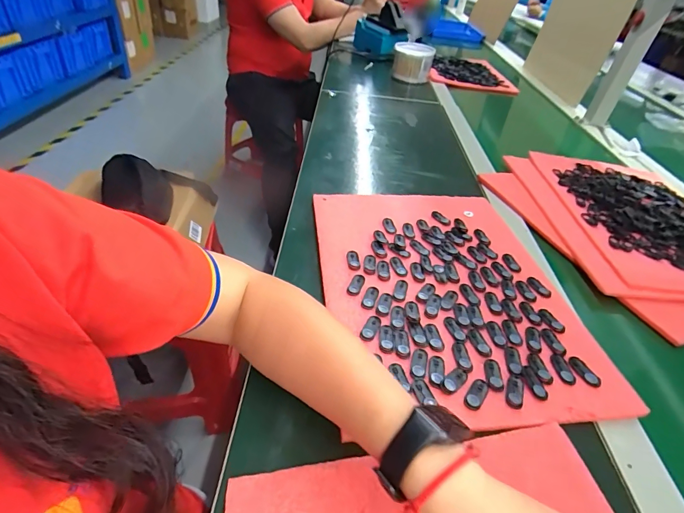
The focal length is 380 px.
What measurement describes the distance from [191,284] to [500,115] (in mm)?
1164

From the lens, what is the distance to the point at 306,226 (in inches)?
20.02

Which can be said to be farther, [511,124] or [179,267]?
[511,124]

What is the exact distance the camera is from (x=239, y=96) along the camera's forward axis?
5.209 ft

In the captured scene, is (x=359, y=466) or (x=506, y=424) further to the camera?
(x=506, y=424)

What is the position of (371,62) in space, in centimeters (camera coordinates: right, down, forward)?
(9.6, -62.5, 122.8)

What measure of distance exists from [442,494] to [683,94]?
1.705 m

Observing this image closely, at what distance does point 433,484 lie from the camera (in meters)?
0.199

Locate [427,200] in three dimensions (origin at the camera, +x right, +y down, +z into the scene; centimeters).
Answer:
(12.8, -8.4, 57.1)

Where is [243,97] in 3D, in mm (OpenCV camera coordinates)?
(-406, -655, 1573)

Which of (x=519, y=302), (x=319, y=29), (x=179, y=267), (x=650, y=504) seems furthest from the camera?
(x=319, y=29)

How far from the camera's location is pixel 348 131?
0.777m

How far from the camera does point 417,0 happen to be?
5.381ft

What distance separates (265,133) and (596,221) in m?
1.364

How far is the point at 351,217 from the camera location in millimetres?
520

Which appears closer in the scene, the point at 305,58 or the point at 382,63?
the point at 382,63

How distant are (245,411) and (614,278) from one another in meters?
0.455

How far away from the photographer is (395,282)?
1.394 feet

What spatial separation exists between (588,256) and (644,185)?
288 millimetres

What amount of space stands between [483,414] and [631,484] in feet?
0.392

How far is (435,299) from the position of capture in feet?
1.339

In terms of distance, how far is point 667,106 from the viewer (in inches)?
52.24

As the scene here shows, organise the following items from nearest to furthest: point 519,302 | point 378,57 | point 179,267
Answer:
point 179,267
point 519,302
point 378,57
